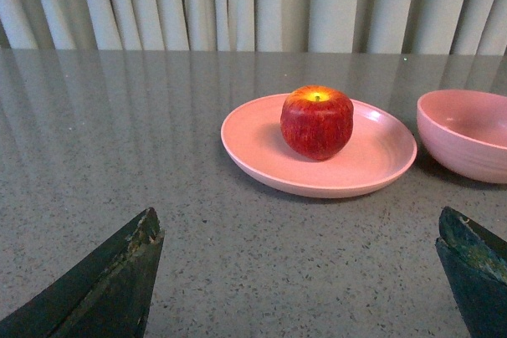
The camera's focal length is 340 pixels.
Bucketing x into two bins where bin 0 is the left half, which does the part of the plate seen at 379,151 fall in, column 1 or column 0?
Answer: column 1
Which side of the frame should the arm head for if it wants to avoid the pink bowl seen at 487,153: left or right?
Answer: left
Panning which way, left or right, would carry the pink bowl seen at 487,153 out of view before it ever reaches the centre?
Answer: left
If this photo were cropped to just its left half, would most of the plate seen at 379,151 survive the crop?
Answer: no
